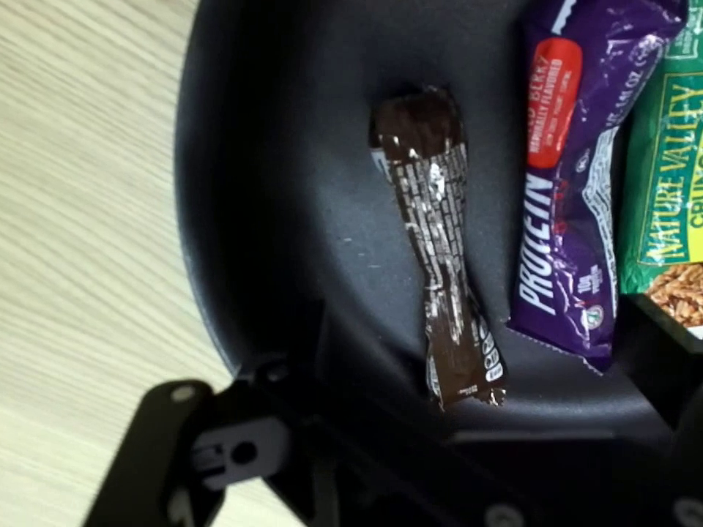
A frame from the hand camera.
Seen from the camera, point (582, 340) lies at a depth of 19.1 centimetres.
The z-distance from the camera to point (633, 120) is 18.0 centimetres.
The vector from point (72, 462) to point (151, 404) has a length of 23.0 centimetres.
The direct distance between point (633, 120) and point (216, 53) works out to 13.9 centimetres.
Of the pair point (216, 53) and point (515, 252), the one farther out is point (515, 252).
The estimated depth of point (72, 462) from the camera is 29.0 centimetres.
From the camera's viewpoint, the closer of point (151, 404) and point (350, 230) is point (151, 404).
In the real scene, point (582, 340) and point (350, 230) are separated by 9.6 centimetres, point to point.
